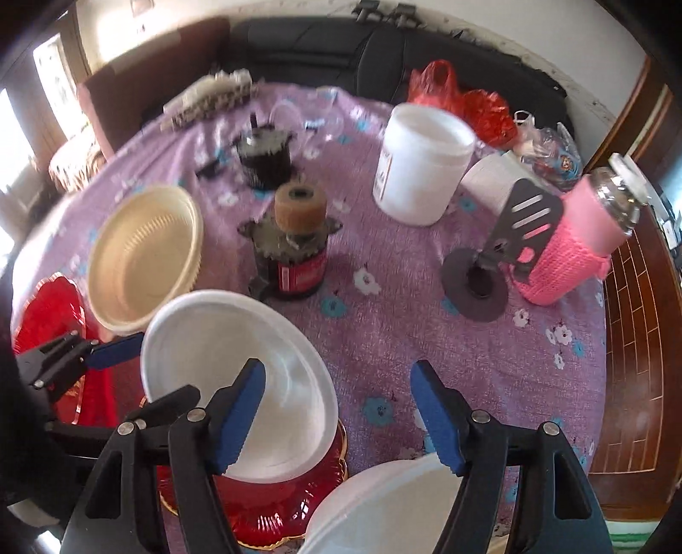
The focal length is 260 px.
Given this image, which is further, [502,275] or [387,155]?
[502,275]

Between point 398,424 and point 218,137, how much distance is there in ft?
1.444

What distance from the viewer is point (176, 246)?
0.752 feet

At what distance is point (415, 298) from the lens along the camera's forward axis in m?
0.226

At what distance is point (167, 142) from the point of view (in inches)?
12.81

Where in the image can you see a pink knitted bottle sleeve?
(571,252)

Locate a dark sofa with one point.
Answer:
(341, 51)

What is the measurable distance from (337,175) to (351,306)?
16.4cm

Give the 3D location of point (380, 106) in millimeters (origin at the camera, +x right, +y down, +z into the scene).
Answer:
(74, -318, 356)

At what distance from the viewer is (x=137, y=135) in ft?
1.110

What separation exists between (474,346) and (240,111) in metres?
0.500

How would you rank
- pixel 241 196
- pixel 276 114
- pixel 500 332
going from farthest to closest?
pixel 276 114
pixel 241 196
pixel 500 332

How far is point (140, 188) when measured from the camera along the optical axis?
277 millimetres

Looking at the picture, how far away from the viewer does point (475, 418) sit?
69 millimetres

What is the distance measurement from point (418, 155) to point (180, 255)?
24.1 cm

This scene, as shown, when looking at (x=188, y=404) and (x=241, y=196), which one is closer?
(x=188, y=404)

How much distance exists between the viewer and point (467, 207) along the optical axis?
0.281 meters

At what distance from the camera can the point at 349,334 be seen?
0.688 ft

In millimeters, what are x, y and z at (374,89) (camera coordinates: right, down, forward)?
(168, -896, 878)

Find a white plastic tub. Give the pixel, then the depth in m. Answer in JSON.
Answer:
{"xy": [421, 166], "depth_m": 0.195}
